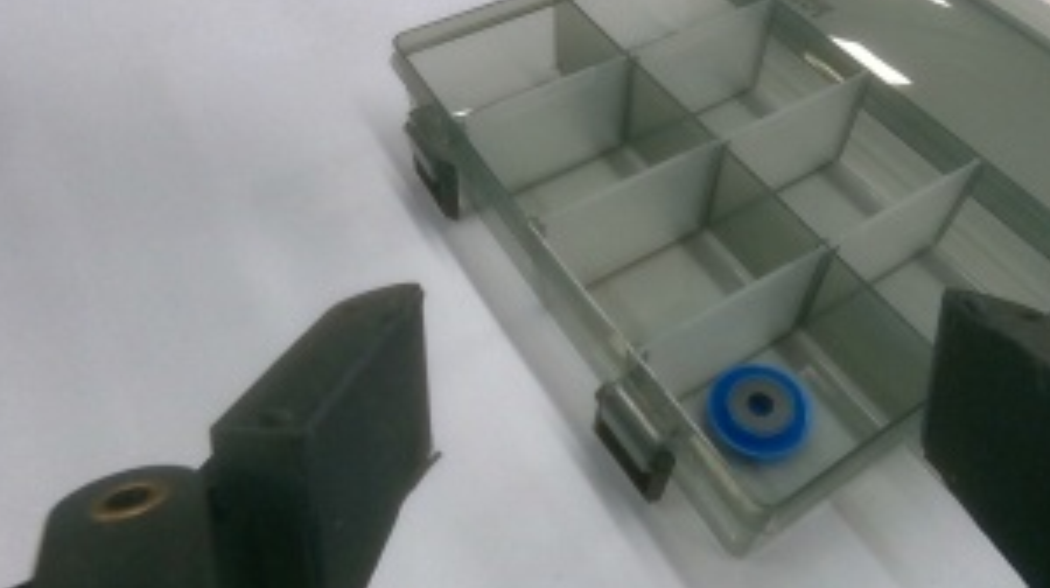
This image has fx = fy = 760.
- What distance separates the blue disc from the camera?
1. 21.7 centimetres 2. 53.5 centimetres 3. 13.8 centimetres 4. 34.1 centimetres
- 1. 21.7 centimetres
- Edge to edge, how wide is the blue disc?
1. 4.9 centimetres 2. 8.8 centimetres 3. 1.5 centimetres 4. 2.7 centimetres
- 4. 2.7 centimetres
